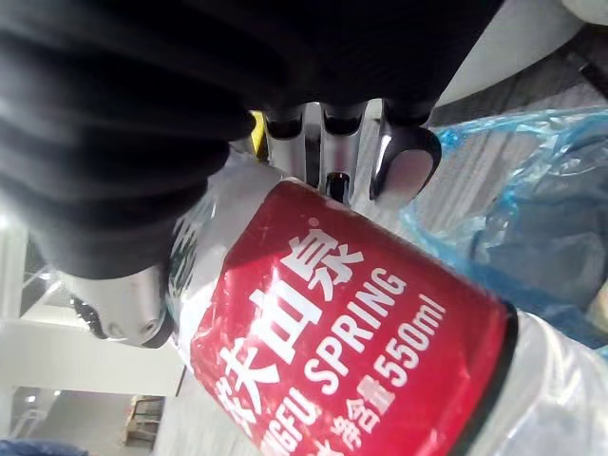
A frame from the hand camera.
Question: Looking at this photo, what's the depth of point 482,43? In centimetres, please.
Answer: 36.9 cm

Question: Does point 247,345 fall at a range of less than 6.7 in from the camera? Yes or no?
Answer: yes

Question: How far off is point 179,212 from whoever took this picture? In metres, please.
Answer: 0.064 m

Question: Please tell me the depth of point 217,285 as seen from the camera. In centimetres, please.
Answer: 7.6 cm

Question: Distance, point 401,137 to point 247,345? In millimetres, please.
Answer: 74 mm

